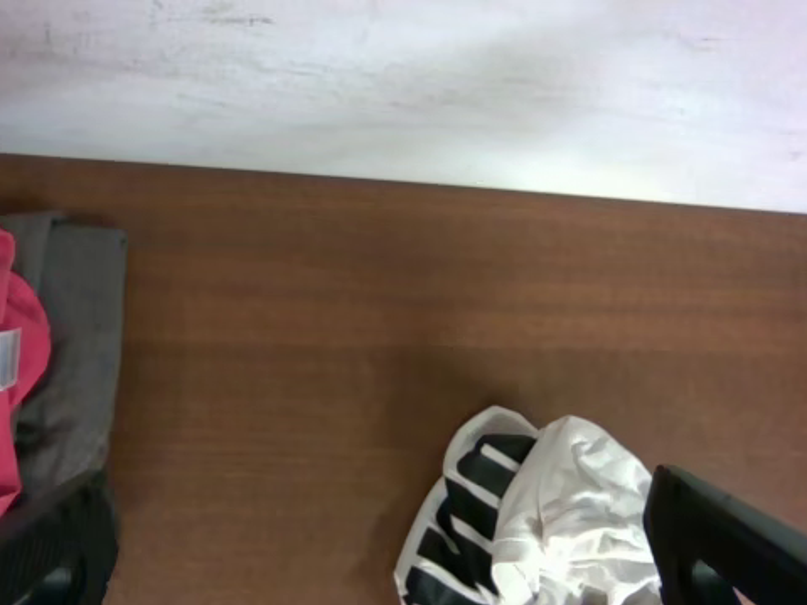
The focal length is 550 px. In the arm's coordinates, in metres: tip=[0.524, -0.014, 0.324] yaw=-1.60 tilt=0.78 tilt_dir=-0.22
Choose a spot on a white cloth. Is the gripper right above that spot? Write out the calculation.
White cloth: at (573, 555)
Going straight down, the gripper lands at: (299, 483)
Offset right in the picture ≈ 0.161 m
Offset up in the picture ≈ -0.039 m
Picture right, in the arm's axes = (cos(yaw), sin(yaw)) = (cos(-1.60), sin(-1.60)) = (-0.029, -1.000)
Picture up, in the arm's axes = (-sin(yaw), cos(yaw)) = (1.000, -0.029)
Move = offset right × picture right + offset up × picture up = 0.161 × (-0.029, -1.000) + (-0.039) × (1.000, -0.029) = (-0.044, -0.160) m
Goal = tip + move = (0.524, -0.014) + (-0.044, -0.160) = (0.480, -0.174) m
Distance to move = √((-0.044)² + (-0.160)²) = 0.166 m
Lined up (within 0.02 m)? 0.166 ≥ 0.02, so no
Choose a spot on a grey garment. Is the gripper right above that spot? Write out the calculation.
Grey garment: at (71, 255)
Going straight down, the gripper lands at: (299, 483)
Offset right in the picture ≈ -0.170 m
Offset up in the picture ≈ 0.151 m
Picture right, in the arm's axes = (cos(yaw), sin(yaw)) = (cos(-1.60), sin(-1.60)) = (-0.029, -1.000)
Picture up, in the arm's axes = (-sin(yaw), cos(yaw)) = (1.000, -0.029)
Move = offset right × picture right + offset up × picture up = -0.170 × (-0.029, -1.000) + 0.151 × (1.000, -0.029) = (0.156, 0.166) m
Goal = tip + move = (0.524, -0.014) + (0.156, 0.166) = (0.680, 0.152) m
Distance to move = √(0.156² + 0.166²) = 0.228 m
Lined up (within 0.02 m)? 0.228 ≥ 0.02, so no
